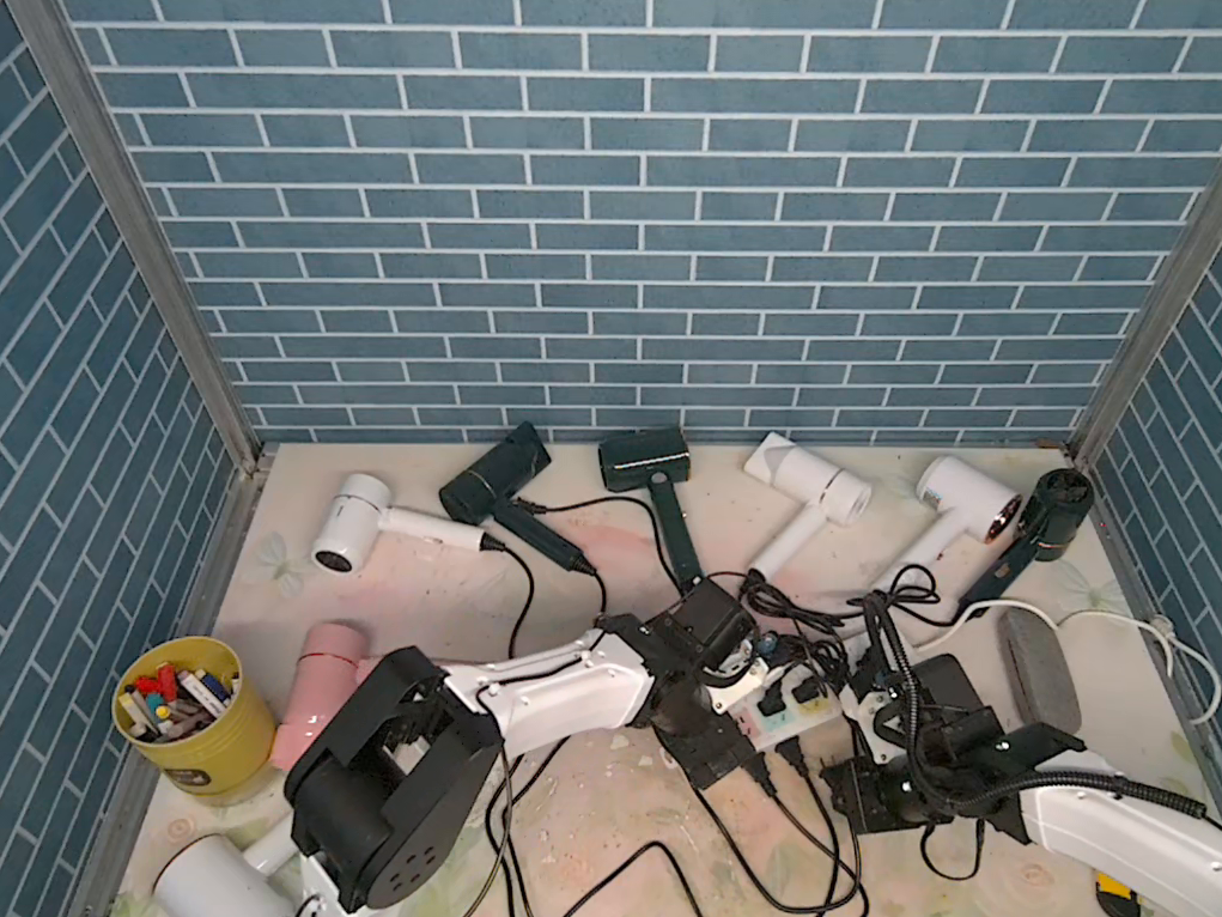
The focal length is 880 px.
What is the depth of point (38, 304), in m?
0.839
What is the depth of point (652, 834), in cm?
89.3
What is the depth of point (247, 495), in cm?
122.7
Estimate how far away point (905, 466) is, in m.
1.216
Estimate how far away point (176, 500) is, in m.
1.108
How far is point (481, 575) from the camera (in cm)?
109.7
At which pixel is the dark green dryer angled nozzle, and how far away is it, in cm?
(485, 490), 111.5 cm
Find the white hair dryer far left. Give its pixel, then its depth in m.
(363, 509), 1.093 m
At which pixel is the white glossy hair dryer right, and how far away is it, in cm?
(962, 498), 112.5 cm
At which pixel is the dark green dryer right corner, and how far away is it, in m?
(1047, 523), 1.068 m
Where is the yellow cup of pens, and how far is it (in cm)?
(189, 705), 87.6 cm
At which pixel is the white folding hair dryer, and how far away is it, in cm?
(830, 493), 111.3 cm
